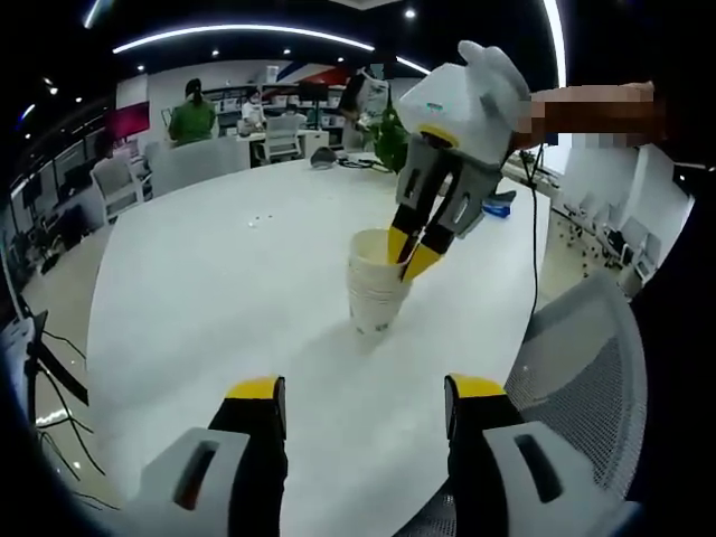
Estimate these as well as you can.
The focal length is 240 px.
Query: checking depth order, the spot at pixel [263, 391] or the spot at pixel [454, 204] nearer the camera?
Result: the spot at pixel [263, 391]
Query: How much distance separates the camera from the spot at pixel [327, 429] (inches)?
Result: about 8.1 in
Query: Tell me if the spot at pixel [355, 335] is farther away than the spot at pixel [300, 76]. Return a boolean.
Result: false
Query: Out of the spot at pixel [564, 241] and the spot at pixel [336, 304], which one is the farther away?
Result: the spot at pixel [564, 241]
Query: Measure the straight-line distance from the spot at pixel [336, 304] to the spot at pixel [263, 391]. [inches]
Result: about 10.5 in
